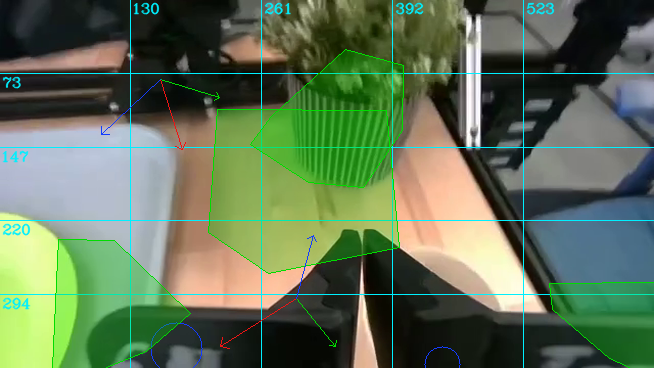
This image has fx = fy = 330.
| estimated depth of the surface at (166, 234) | 11.6 inches. |
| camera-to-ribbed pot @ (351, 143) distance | 12.0 inches. |
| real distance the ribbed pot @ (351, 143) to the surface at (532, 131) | 16.4 inches. |
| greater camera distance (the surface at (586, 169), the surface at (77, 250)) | The surface at (586, 169). |
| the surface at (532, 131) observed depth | 22.0 inches. |
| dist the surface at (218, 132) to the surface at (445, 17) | 10.9 inches. |
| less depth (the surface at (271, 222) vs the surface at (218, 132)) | The surface at (271, 222). |
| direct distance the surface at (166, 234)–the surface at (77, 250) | 3.3 inches. |
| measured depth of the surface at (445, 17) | 9.3 inches. |
